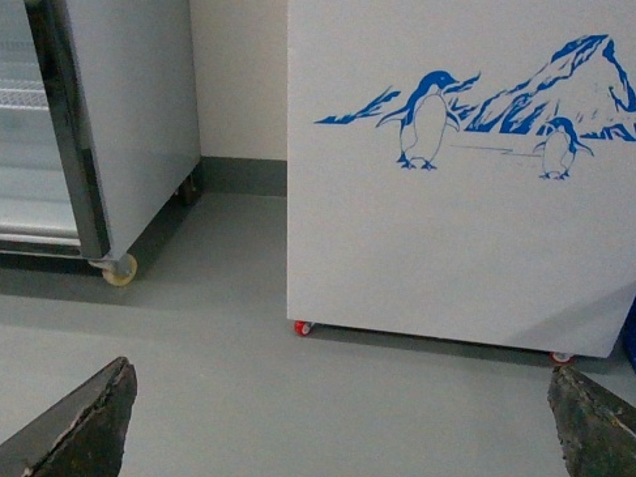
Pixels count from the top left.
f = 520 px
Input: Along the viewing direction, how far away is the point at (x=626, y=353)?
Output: 86.2 cm
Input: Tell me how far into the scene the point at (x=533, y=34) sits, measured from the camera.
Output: 61.8 cm
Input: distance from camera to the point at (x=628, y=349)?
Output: 82.7 cm
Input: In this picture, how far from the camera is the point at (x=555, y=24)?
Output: 61.1 cm
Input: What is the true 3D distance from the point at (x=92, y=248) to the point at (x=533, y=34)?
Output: 73.2 cm
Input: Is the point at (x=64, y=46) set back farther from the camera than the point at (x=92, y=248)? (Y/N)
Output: N
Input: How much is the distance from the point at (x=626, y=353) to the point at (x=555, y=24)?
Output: 55.2 cm
